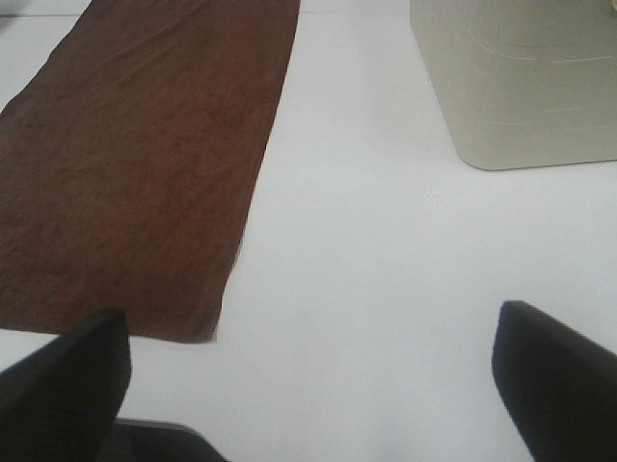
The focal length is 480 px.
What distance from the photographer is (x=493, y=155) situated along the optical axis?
0.45 metres

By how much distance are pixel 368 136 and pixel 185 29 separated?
0.32 metres

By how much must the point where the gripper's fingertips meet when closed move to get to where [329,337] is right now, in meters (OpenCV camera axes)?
(0.016, 0.064, 0.253)

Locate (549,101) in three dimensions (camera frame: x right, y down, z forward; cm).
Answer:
(19.7, -9.3, 40.0)

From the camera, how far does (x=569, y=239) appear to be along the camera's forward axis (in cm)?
41.6

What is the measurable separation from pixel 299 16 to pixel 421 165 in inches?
12.65

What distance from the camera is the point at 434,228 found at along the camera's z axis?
432mm

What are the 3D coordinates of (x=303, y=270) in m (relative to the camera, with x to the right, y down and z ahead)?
(-0.005, 0.049, 0.412)

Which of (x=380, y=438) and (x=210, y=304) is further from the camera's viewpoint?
(x=210, y=304)

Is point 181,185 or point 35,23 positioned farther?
point 35,23

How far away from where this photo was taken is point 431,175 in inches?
18.60

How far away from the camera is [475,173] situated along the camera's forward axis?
0.47m

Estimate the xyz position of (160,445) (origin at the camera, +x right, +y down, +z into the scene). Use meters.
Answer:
(-0.101, 0.158, 0.332)

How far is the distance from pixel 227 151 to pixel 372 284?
0.713 feet

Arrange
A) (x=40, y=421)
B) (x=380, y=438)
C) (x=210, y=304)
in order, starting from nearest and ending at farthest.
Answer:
(x=40, y=421) < (x=380, y=438) < (x=210, y=304)

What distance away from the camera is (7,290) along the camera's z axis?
0.42 m

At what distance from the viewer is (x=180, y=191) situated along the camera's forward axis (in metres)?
0.48

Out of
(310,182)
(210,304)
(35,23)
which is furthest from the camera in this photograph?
(35,23)

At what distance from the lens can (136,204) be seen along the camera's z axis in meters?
0.47

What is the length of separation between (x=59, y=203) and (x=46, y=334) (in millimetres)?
142

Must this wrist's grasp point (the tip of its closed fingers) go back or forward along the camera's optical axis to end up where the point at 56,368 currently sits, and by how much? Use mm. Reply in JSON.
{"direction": "back", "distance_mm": 32}

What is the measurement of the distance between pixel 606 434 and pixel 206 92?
0.55 metres

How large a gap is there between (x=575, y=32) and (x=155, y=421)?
1.331 ft

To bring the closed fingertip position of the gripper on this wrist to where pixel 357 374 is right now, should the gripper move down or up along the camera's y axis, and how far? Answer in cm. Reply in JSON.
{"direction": "down", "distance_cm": 8.6}

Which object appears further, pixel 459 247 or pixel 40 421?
pixel 459 247

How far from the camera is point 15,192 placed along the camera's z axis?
19.27 inches

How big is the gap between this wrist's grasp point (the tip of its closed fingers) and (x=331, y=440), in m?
0.24
